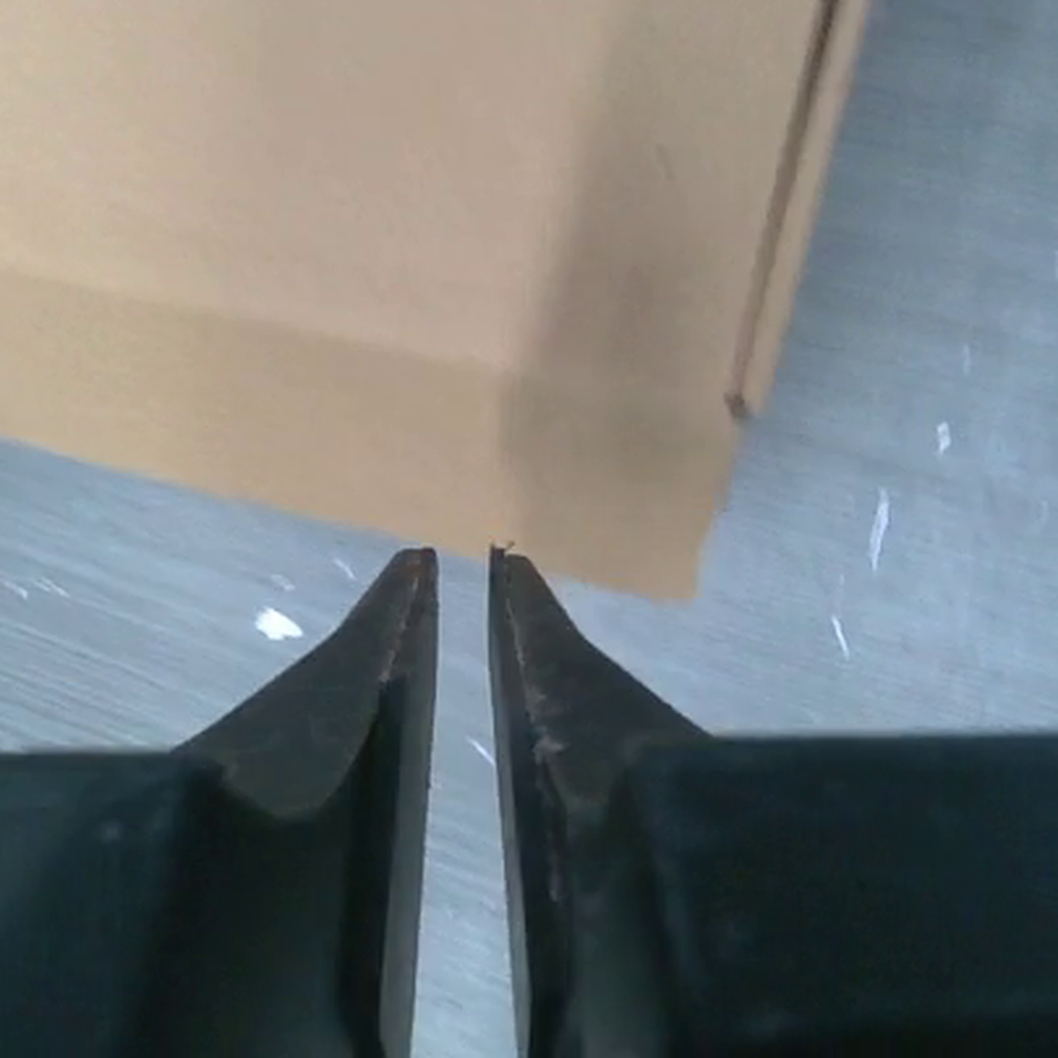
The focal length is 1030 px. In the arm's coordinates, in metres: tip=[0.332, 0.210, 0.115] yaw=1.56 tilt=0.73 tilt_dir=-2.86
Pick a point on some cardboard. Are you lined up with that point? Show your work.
Cardboard: pixel (335, 163)
Going straight down, the gripper lands at: (568, 444)
Error right in the picture ≈ -0.030 m
Error up in the picture ≈ 0.061 m
Picture right, in the arm's axes = (cos(yaw), sin(yaw)) = (cos(1.56), sin(1.56)) = (0.011, 1.000)
Picture up, in the arm's axes = (-sin(yaw), cos(yaw)) = (-1.000, 0.011)
Move = error right × picture right + error up × picture up = -0.030 × (0.011, 1.000) + 0.061 × (-1.000, 0.011) = (-0.061, -0.029) m
Goal = tip + move = (0.332, 0.210) + (-0.061, -0.029) = (0.271, 0.181) m
Distance to move = √((-0.061)² + (-0.029)²) = 0.068 m
Lined up (within 0.02 m)? 0.068 ≥ 0.02, so no
